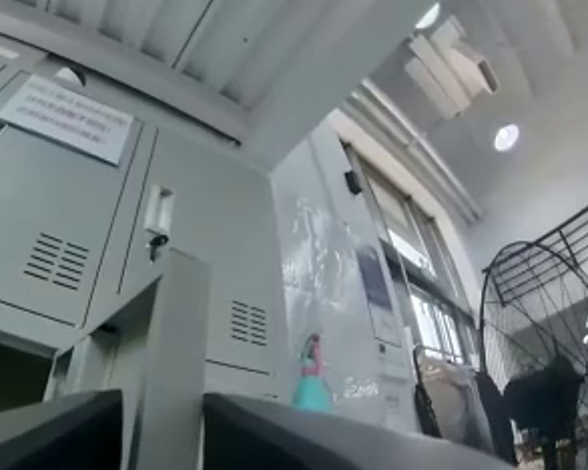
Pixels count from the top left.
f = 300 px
Point (320, 314) appears at a camera distance of 0.72m.
In camera coordinates, point (396, 125) has a depth of 4.75m.
Relative to the camera, point (406, 242) sits at a depth of 4.47m.
Point (300, 318) appears at a camera distance of 0.65m.
The camera is separated from point (179, 15) by 1.23m.
Between point (199, 420) and point (416, 163), the lens is nearest to point (199, 420).
Going straight from point (406, 242) to point (300, 318) covers 4.12m.
